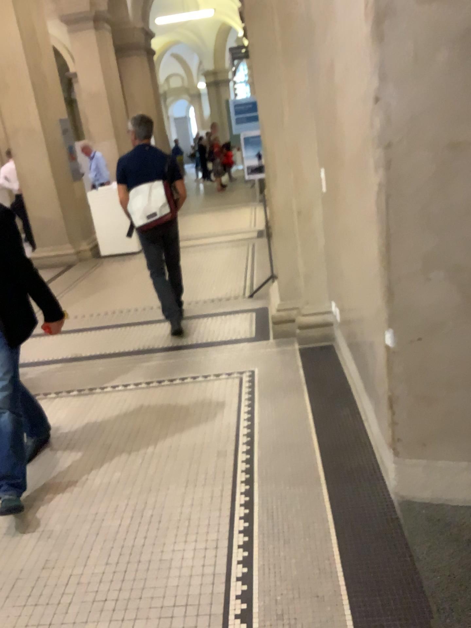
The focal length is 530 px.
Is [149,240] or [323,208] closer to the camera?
[323,208]

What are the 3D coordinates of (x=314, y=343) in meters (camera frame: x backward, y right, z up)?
(-3.86, 0.57, -0.23)

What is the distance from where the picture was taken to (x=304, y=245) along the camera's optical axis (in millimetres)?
3816

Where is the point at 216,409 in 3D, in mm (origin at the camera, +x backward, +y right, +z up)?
(-3104, -121, -575)

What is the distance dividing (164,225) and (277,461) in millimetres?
2510

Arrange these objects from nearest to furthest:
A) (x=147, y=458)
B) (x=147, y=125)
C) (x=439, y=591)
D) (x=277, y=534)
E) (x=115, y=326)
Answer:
(x=439, y=591)
(x=277, y=534)
(x=147, y=458)
(x=147, y=125)
(x=115, y=326)

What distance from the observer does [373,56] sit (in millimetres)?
1662

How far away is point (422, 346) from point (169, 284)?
2.90 meters

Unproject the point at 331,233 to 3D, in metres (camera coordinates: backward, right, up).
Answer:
(-3.32, 0.60, 0.50)

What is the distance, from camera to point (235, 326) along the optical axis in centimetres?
441

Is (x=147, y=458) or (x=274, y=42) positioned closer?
(x=147, y=458)

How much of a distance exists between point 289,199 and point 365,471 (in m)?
2.08

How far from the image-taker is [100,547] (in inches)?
84.6

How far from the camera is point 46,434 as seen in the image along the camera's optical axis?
2703 mm

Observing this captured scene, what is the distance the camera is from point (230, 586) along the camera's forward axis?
187 centimetres

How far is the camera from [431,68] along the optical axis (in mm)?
1628

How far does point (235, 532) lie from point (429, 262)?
51.1 inches

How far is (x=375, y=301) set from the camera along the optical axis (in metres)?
2.06

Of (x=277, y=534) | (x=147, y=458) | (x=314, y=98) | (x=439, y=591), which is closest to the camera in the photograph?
(x=439, y=591)

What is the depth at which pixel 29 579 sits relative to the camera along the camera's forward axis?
2.05 metres

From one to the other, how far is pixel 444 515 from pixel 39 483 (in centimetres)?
188

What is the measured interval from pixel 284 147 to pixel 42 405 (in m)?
2.38

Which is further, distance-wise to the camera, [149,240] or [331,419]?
[149,240]
